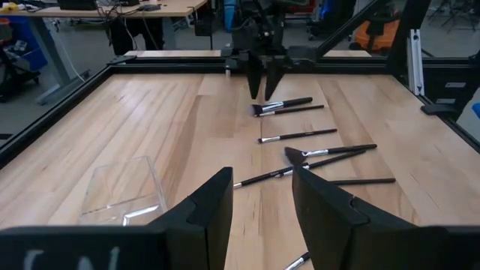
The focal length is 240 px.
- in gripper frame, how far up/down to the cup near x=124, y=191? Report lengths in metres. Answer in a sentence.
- It's 0.123 m down in the gripper's frame.
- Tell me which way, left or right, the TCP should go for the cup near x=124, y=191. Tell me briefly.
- My answer: left.
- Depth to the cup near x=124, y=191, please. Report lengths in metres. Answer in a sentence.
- I'd estimate 0.323 m.
